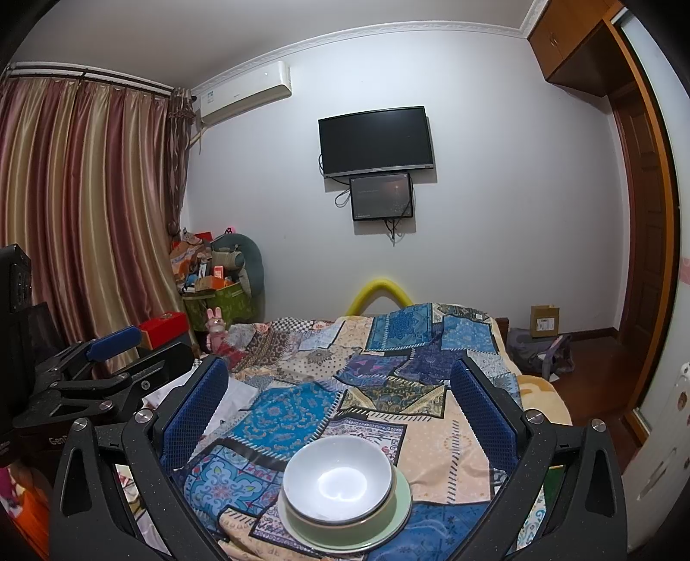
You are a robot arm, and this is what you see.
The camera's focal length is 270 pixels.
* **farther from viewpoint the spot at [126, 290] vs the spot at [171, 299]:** The spot at [171, 299].
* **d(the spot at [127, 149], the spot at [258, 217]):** 1.25 metres.
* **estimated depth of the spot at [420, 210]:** 1.64 metres.
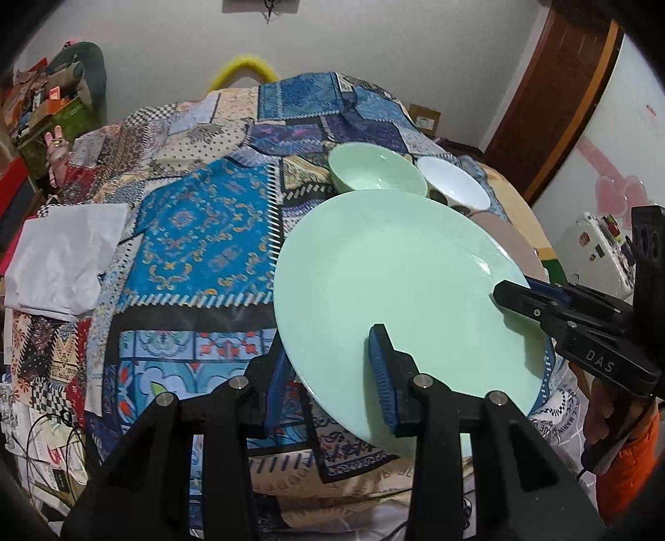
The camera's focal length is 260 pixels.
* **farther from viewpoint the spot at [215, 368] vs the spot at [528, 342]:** The spot at [215, 368].
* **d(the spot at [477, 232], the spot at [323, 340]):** 0.16 metres.
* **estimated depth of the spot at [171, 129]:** 0.52 metres.
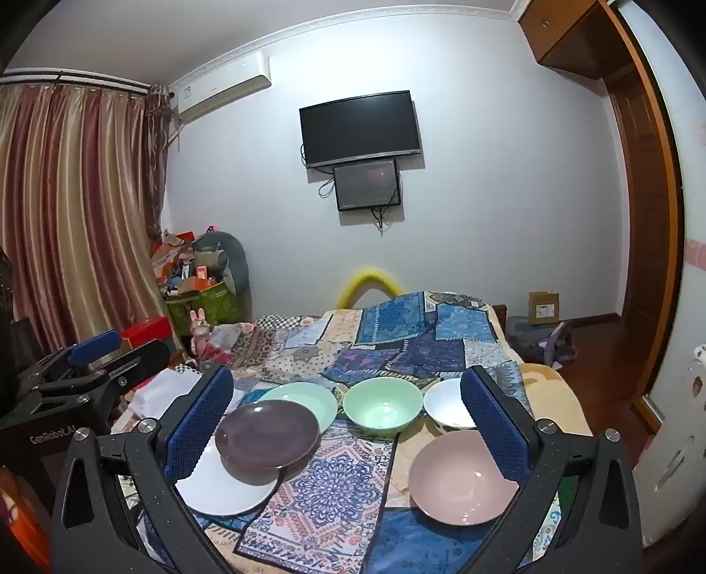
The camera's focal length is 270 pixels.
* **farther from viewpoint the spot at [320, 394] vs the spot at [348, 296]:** The spot at [348, 296].
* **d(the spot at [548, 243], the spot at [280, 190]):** 1.91 metres.
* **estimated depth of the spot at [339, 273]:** 1.85 metres.
